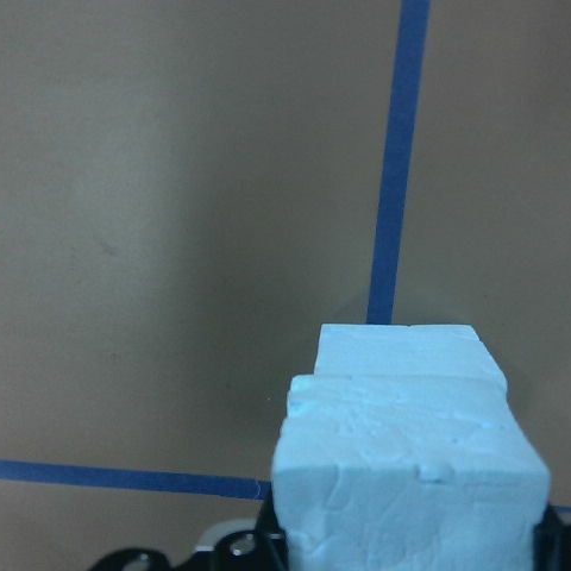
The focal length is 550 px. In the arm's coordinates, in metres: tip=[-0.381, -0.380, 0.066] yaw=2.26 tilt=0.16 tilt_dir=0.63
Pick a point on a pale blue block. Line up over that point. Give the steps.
Pale blue block: pixel (409, 476)
Where the gripper would land: (395, 484)
Offset right in the image: about 0.001 m
Offset up in the image: about 0.022 m
Image right, in the arm's axes = (cos(yaw), sin(yaw)) = (cos(2.26), sin(2.26)) = (-0.636, 0.772)
Image up, in the arm's axes = (-sin(yaw), cos(yaw)) = (-0.772, -0.636)
Move = offset right * image right + offset up * image up = 0.001 * (-0.636, 0.772) + 0.022 * (-0.772, -0.636) = (-0.018, -0.013) m
Goal = tip + move = (-0.381, -0.380) + (-0.018, -0.013) = (-0.399, -0.393) m
Distance to move = sqrt((-0.018)^2 + (-0.013)^2) = 0.022 m
Already lined up (within 0.02 m)? 0.022 >= 0.02, so no
